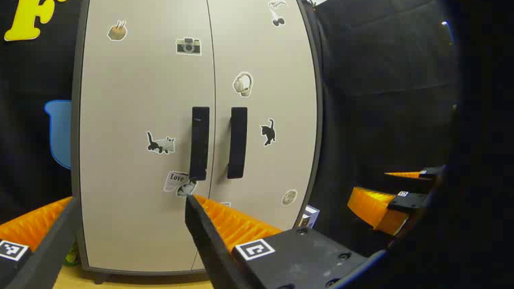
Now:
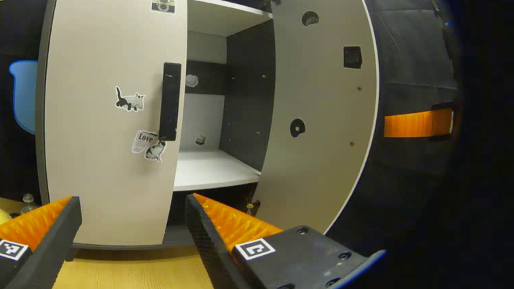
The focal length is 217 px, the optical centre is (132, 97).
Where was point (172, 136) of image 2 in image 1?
[202, 176]
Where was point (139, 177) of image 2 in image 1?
[171, 212]
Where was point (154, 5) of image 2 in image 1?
[179, 46]
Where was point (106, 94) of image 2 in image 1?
[138, 138]
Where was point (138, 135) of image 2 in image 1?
[169, 175]
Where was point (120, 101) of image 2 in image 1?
[152, 145]
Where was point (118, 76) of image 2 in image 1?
[148, 119]
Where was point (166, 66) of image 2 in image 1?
[195, 110]
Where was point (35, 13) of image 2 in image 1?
[67, 51]
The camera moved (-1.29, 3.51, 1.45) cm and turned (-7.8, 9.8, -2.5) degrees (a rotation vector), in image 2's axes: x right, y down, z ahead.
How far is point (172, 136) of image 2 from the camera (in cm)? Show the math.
Same point in image 1: (202, 176)
Lens distortion: too large to triangulate
Depth by eye ≈ 35.6 cm
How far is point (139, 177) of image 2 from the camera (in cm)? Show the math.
Same point in image 1: (171, 212)
Lens distortion: too large to triangulate
Depth by eye ≈ 39.7 cm
